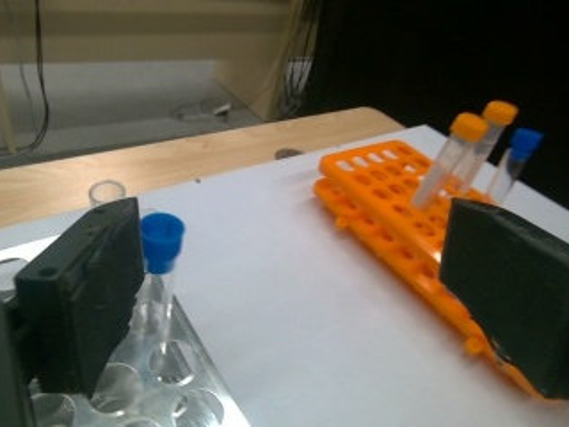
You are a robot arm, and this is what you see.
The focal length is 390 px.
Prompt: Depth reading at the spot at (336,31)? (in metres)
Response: about 1.34 meters

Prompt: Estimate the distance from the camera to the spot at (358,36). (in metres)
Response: about 1.38 meters

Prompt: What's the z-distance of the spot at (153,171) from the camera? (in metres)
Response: about 0.39 meters

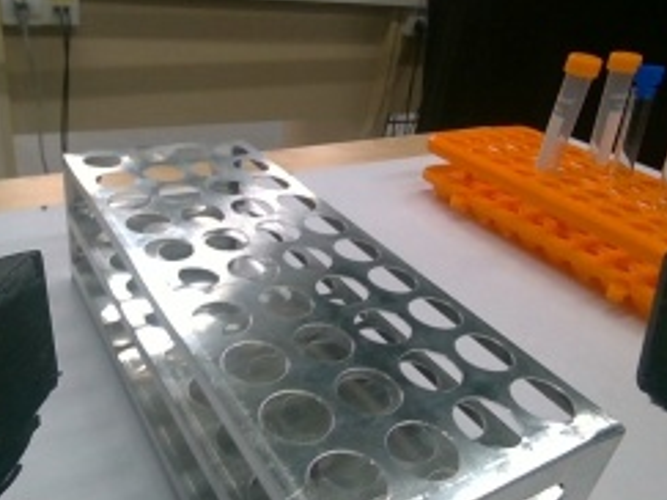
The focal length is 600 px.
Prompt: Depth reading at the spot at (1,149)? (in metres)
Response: about 1.47 meters

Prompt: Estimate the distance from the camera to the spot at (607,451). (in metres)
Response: about 0.18 meters

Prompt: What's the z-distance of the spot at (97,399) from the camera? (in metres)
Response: about 0.25 meters

